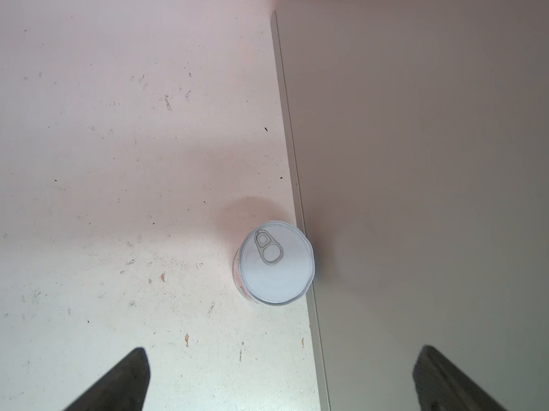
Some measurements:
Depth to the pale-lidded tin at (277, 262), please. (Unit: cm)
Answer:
About 25.4 cm from the camera.
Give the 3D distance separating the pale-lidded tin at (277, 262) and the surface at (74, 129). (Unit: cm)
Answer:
I get 26.6 cm.
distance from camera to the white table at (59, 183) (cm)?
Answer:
The white table at (59, 183) sits about 29.0 cm away.
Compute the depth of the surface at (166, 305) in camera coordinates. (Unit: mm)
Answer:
277 mm or so.
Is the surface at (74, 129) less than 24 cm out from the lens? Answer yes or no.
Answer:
no
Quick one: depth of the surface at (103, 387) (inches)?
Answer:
2.9 in or so.
